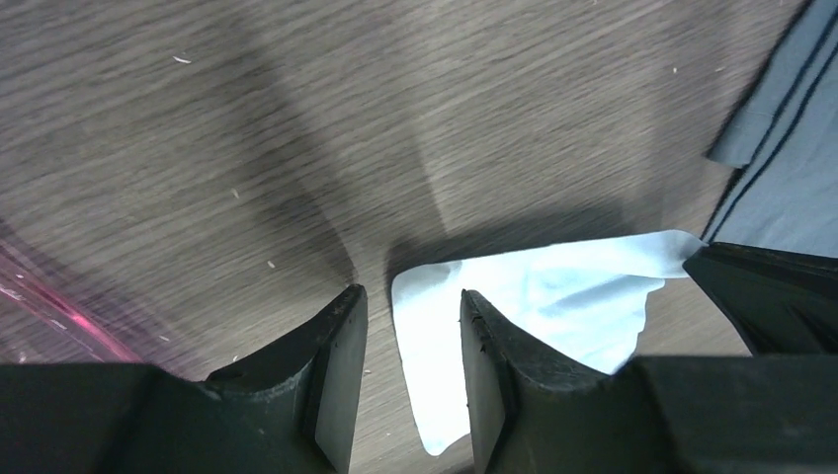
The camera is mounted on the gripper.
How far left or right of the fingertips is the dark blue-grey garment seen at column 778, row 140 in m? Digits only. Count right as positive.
0.154

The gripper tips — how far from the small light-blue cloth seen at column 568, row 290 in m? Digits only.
0.086

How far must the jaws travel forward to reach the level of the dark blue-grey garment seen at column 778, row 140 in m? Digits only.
0.064

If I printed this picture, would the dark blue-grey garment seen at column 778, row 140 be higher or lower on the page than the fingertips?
higher

